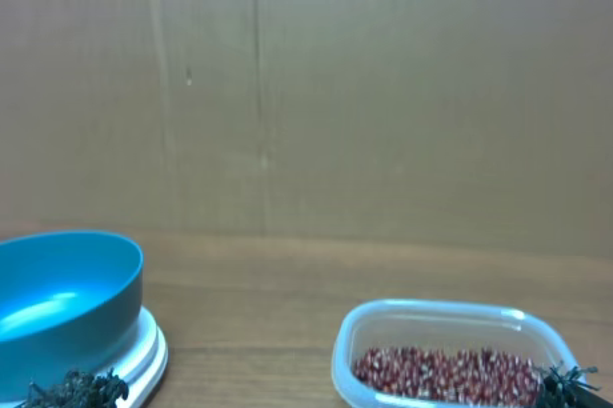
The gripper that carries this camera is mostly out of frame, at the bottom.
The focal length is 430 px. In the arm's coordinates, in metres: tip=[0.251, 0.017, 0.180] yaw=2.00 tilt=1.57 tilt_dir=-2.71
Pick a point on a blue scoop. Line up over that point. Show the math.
Blue scoop: at (20, 312)
Where the gripper would land: below the image
Error right in the image ≈ -0.270 m
Error up in the image ≈ 0.244 m
Image right, in the arm's axes = (cos(yaw), sin(yaw)) = (cos(2.00), sin(2.00)) = (-0.416, 0.909)
Image up, in the arm's axes = (-sin(yaw), cos(yaw)) = (-0.909, -0.416)
Move = error right * image right + error up * image up = -0.270 * (-0.416, 0.909) + 0.244 * (-0.909, -0.416) = (-0.109, -0.347) m
New position = tip + move = (0.251, 0.017) + (-0.109, -0.347) = (0.142, -0.330) m
Distance to move = sqrt((-0.109)^2 + (-0.347)^2) = 0.364 m
Lined up before the move (within 0.02 m)? 0.364 >= 0.02, so no
